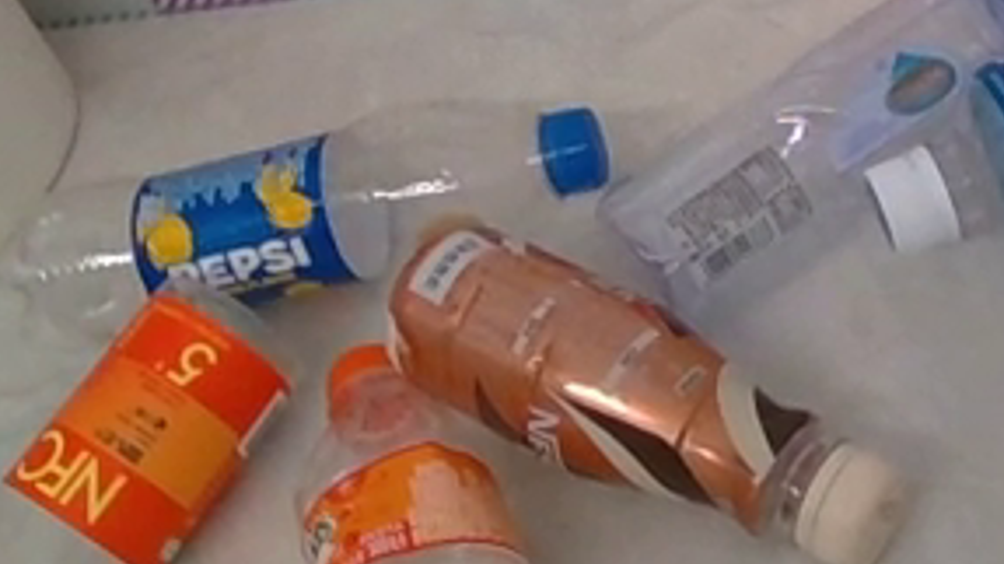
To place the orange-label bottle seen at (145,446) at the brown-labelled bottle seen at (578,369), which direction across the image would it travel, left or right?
Right

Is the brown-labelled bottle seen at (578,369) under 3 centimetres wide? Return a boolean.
False

